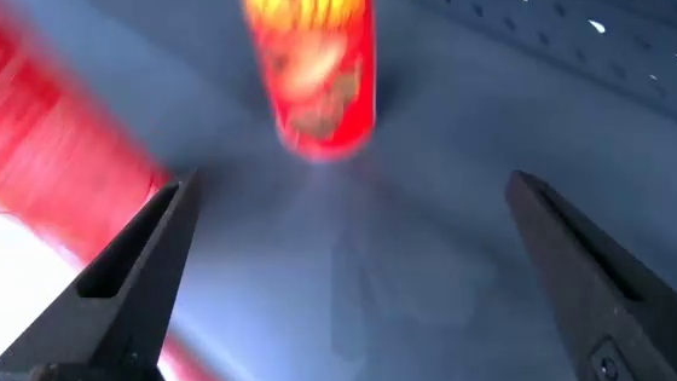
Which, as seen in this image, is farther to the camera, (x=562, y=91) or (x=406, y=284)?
(x=562, y=91)

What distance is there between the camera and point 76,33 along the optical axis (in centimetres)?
31.9

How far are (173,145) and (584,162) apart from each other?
0.267 metres

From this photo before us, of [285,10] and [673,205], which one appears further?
[673,205]

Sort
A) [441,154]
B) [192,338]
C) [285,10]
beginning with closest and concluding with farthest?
[285,10]
[192,338]
[441,154]

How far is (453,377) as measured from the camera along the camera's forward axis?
19.7 cm

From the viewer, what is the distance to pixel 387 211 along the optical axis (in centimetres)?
24.0

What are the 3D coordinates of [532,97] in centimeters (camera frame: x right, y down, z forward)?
(13.3, -6.4, 28.0)

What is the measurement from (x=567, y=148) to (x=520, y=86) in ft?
0.179

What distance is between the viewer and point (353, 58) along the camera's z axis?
192 mm

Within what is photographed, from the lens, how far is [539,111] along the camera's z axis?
0.274 metres

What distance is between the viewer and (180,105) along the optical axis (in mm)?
280

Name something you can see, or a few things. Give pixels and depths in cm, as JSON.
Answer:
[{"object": "red can", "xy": [312, 69], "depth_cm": 18.9}]

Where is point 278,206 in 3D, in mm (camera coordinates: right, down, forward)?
(-38, 10, 241)

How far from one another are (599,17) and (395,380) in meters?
0.249

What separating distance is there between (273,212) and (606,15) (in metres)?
0.237

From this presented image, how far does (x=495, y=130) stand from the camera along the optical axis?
0.267 metres

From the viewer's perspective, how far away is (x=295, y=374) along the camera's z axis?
0.197 meters
